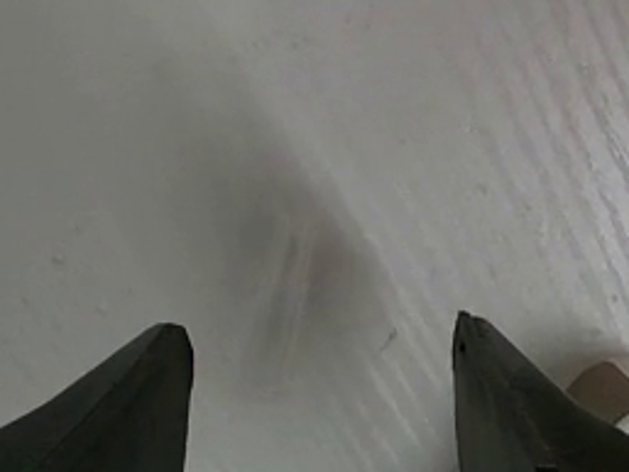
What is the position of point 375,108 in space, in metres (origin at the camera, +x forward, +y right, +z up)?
(0.179, 0.011, 0.024)

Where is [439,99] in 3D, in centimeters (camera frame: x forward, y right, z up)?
(17.8, 2.3, 2.5)

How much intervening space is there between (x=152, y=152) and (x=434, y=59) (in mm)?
55

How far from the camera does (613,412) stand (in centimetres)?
16.6

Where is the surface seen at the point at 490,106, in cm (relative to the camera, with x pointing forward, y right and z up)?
(17.8, 3.3, 2.4)

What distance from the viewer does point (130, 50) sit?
17.8 centimetres

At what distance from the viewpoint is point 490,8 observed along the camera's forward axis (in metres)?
0.175

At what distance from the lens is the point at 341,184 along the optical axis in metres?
0.181

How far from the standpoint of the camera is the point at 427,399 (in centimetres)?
18.8

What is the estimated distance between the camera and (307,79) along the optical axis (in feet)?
0.584

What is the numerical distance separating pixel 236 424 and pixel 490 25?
9.0 cm

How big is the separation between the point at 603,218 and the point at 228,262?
7.1cm

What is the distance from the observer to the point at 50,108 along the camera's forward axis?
17.9 centimetres

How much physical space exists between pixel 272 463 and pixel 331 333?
0.093 feet

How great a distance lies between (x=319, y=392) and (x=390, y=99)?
0.190 feet

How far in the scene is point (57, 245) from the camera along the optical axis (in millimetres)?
184

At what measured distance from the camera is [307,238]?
0.600 ft
